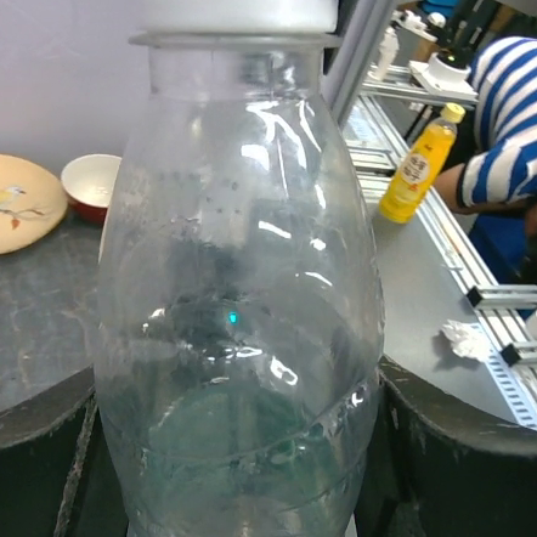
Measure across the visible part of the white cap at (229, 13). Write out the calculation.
Real span ≈ 3.0 cm
Edge pixels: (143, 13), (337, 13)
Span in pixels = 337 - 143 = 194 px
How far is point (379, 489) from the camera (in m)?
0.099
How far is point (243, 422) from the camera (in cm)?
7.5
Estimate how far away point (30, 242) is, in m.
0.620
